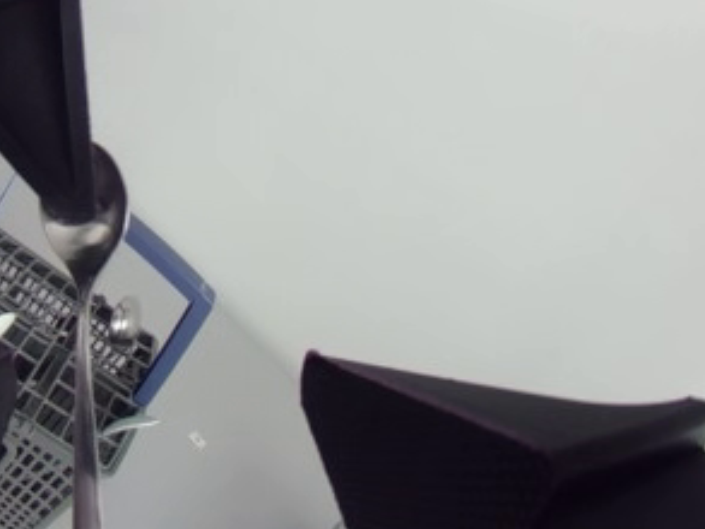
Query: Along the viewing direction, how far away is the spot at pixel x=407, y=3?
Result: 70.2 cm
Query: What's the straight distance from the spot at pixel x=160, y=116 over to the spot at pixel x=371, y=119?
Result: 33.0 cm
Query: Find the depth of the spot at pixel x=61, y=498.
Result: 25.8 cm
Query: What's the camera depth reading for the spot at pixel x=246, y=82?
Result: 75.7 cm
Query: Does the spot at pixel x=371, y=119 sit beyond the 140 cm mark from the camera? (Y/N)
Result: N
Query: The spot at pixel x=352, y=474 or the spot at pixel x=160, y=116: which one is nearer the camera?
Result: The spot at pixel x=352, y=474
